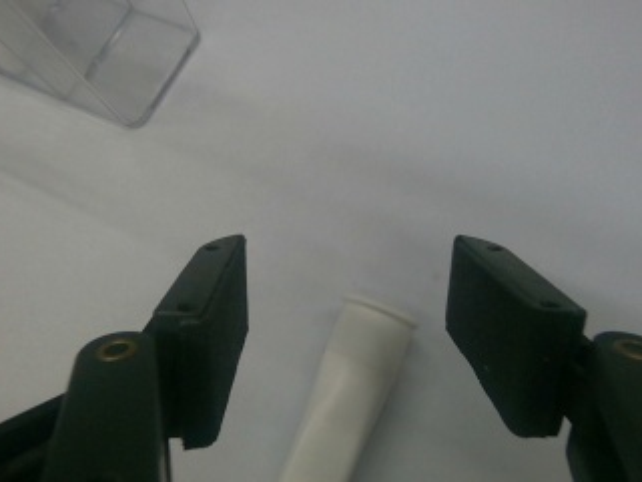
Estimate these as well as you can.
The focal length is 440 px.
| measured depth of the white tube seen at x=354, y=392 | 14 cm. |
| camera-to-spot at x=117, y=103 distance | 19 cm. |
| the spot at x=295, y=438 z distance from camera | 14 cm. |
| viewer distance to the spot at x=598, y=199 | 16 cm. |
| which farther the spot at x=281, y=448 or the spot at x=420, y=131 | The spot at x=420, y=131. |
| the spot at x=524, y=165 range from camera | 17 cm. |
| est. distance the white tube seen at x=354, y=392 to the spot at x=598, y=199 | 11 cm. |
